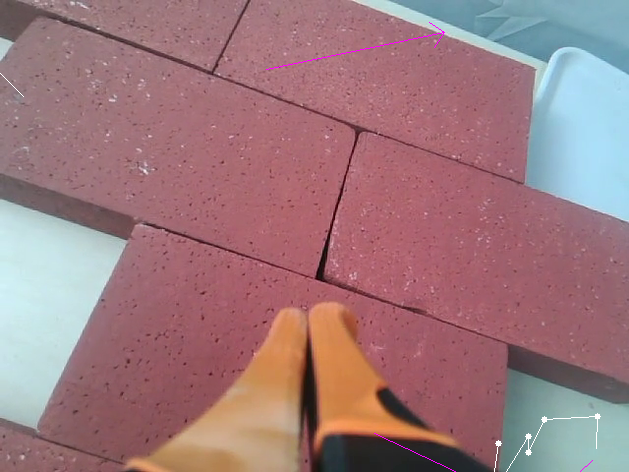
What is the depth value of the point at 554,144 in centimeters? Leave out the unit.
43.3
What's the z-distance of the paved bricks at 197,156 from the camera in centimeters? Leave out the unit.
31.2
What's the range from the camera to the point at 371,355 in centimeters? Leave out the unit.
27.8
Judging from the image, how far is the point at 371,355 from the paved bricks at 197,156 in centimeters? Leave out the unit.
16.3
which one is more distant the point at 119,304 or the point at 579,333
point at 579,333
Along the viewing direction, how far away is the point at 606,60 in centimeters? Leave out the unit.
48.8
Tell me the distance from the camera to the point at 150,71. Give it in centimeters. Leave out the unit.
33.2
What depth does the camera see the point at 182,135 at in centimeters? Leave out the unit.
31.6
